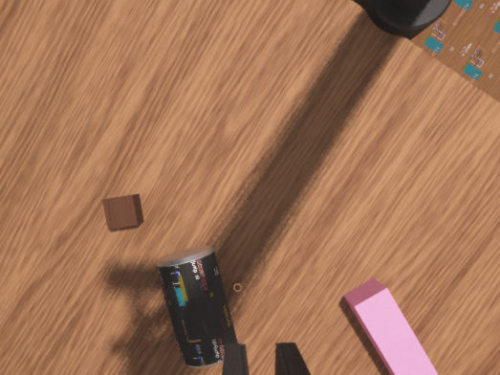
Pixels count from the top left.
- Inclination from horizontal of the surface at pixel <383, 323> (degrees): 0
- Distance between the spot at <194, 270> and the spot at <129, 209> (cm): 10.0
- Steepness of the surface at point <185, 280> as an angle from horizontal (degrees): 0
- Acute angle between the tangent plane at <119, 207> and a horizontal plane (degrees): 0
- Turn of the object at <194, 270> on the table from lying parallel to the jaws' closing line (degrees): 77
